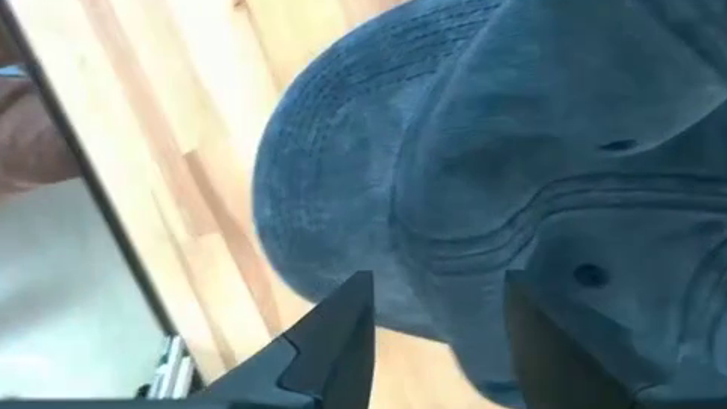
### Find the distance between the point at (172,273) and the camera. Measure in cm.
34.2 cm

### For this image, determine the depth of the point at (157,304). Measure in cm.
36.9 cm

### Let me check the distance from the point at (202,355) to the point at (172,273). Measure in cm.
6.6 cm

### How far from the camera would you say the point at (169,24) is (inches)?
10.1 in

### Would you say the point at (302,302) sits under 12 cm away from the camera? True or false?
False

